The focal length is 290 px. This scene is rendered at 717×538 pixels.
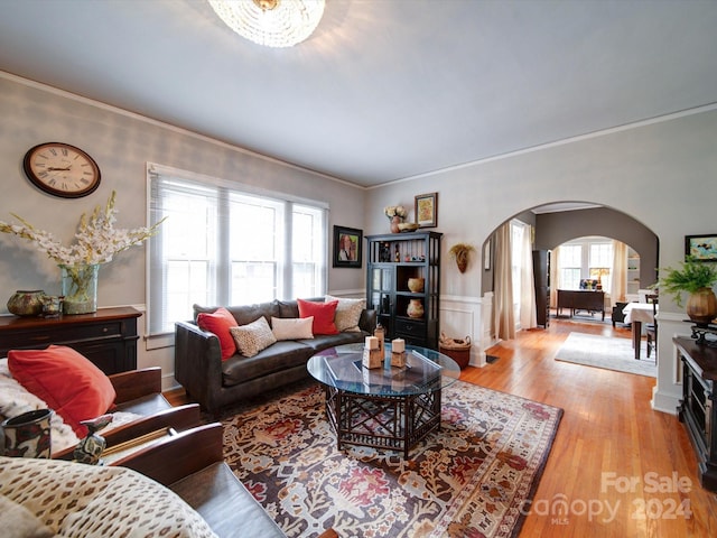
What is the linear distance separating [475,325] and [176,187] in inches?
157

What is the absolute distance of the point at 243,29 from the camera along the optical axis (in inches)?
62.8

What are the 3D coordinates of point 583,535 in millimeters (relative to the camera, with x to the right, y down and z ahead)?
(1129, 1337, 1454)

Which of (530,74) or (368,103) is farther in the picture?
(368,103)

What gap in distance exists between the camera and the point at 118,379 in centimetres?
181

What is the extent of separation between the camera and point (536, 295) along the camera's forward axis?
22.0 feet

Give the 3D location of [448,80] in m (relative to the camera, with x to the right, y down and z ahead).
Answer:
(0.69, -1.44, 2.21)

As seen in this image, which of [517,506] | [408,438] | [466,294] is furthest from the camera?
[466,294]

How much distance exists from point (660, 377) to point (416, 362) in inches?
93.7

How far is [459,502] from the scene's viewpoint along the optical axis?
1.62 meters

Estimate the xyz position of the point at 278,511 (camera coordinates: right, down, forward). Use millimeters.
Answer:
(-431, 1306, 1558)

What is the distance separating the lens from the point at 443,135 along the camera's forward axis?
3158 mm

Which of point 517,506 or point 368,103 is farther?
point 368,103

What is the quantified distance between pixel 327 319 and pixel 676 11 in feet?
11.8

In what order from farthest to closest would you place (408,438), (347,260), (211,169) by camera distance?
(347,260), (211,169), (408,438)

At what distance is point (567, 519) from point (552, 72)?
9.33 ft

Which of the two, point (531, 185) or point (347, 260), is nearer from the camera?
point (531, 185)

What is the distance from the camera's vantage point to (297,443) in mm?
2131

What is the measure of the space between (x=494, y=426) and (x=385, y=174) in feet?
11.6

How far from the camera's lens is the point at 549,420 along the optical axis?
248cm

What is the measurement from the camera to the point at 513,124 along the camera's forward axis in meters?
2.93

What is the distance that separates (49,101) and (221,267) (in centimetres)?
195

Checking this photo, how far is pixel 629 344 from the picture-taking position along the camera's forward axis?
5.01 m
